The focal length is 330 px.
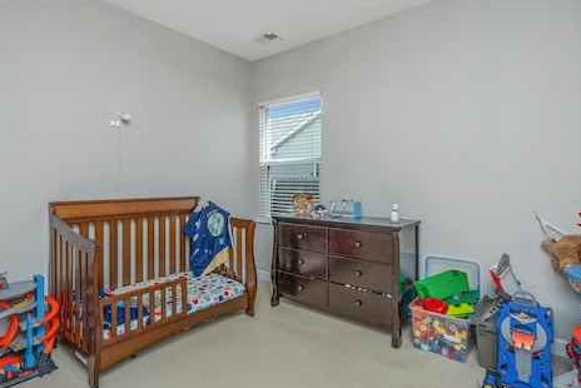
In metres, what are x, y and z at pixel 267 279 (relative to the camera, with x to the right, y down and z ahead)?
(-0.31, 1.05, 4.09)

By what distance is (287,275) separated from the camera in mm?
3213

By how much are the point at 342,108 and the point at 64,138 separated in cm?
256

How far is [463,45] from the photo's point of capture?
2.81m

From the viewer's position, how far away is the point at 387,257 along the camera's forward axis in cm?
260

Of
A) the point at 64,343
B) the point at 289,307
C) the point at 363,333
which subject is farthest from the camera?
the point at 289,307

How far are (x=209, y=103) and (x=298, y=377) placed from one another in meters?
2.86

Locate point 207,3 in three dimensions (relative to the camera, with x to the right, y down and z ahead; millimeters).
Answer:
(-727, -1644, 2783)

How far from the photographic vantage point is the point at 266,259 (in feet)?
13.4

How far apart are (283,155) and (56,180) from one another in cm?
238

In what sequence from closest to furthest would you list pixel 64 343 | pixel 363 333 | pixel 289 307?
pixel 64 343 < pixel 363 333 < pixel 289 307

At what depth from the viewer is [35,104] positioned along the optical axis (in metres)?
2.29

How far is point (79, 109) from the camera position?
2549 millimetres

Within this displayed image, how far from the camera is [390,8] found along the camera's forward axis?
3.01m

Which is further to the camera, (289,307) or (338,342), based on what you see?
(289,307)

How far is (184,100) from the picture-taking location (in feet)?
11.2

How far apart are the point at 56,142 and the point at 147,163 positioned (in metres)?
0.78

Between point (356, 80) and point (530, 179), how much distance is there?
168 cm

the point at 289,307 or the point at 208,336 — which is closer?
the point at 208,336

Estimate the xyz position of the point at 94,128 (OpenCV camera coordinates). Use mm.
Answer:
(-1662, -556, 2652)

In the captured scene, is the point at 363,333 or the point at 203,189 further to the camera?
the point at 203,189

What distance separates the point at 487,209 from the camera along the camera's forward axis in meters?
2.75

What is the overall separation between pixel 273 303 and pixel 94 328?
174 cm
